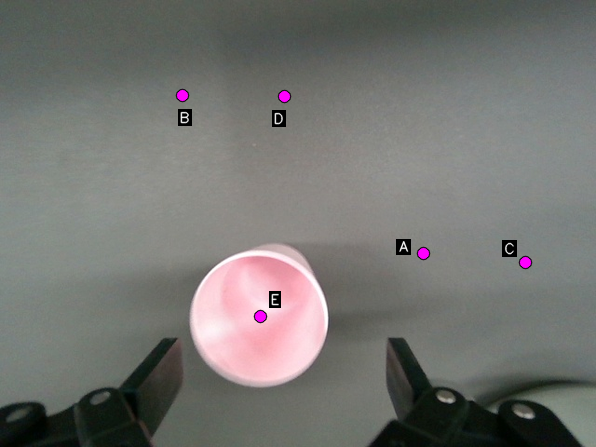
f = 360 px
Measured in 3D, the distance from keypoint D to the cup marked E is 16.2 cm.
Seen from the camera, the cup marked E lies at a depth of 25.9 cm.
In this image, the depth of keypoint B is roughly 27.0 cm.
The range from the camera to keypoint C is 27.4 cm.
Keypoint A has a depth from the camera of 27.6 cm.
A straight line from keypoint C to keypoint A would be 7.9 cm long.
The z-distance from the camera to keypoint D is 26.8 cm.
